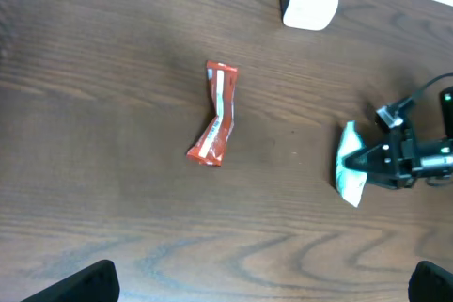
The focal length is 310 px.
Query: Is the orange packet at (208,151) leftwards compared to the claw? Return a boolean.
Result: true
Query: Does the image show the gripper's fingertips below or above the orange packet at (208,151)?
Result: In the image, the gripper's fingertips are below the orange packet at (208,151).
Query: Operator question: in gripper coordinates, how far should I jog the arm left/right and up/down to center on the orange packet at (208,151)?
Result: Shift 0.079 m left and 0.095 m down.
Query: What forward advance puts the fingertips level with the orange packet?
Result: Still 0.327 m.
